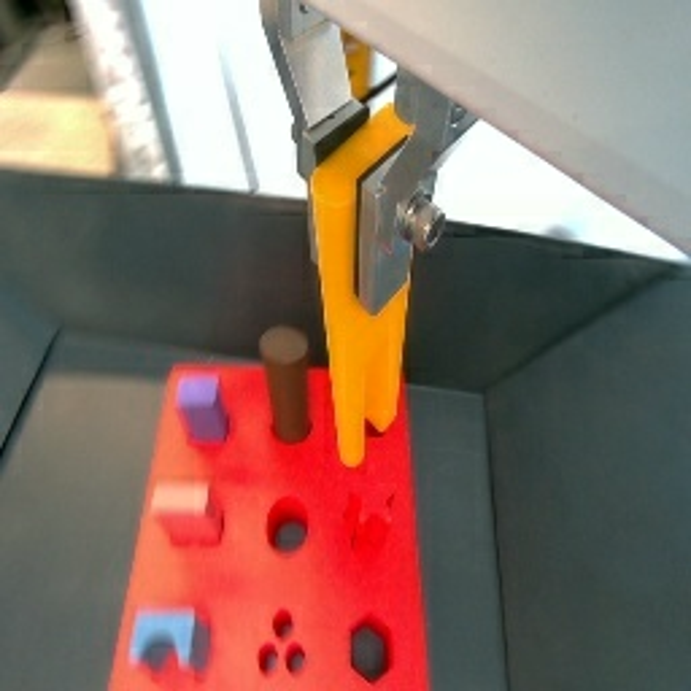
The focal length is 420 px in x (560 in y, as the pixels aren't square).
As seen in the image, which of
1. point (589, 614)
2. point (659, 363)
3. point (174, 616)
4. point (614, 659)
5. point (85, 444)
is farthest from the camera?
point (85, 444)

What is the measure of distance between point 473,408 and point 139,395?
14.38 inches

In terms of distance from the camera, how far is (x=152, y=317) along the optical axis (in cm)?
46.0

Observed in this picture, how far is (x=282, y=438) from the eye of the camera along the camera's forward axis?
0.380 m

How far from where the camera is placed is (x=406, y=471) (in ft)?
1.236

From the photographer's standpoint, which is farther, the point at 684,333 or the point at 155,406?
the point at 155,406

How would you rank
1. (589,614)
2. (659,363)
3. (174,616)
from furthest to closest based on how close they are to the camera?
(659,363) > (589,614) > (174,616)

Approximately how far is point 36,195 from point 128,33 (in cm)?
14.6

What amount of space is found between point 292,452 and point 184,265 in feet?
0.593

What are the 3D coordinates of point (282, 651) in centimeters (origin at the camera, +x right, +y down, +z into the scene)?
(-4.1, 17.1, 31.1)

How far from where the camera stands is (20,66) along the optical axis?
2.907ft

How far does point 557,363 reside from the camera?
1.361ft

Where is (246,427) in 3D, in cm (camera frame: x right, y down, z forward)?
(-8.3, 5.7, 38.8)

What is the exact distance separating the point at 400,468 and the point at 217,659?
18.5 centimetres

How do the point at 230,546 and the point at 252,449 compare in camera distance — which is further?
the point at 252,449

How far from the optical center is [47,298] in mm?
458

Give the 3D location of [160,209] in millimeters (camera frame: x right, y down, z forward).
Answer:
(-167, -97, 396)

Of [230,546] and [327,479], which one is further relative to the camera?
[327,479]

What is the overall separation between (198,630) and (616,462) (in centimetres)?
33.7

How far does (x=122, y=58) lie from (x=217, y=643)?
14.73 inches

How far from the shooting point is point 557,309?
40.2cm

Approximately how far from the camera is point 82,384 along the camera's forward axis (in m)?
0.455

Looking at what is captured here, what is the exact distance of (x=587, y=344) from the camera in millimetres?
398
